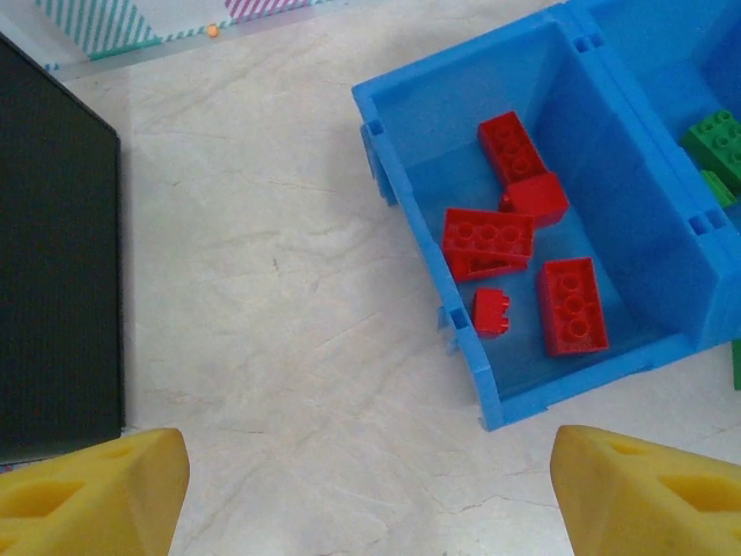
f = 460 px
Q: Plotting raw top-origin pixel (x, y) centers on a standard y-up chart, which point sits nearer the chart's bottom, the small red lego at <490, 301> or the green lego at <711, 141>?
A: the green lego
Q: If a vertical crop line were drawn between the small red lego at <490, 301> and the green lego at <711, 141>, which side, left or right, should you keep to retain the small red lego at <490, 301>?
A: left
Q: Rotate the picture so its right edge becomes the top. Is the green lego at <711, 141> now above or below the small red lego at <490, 301>?
A: above
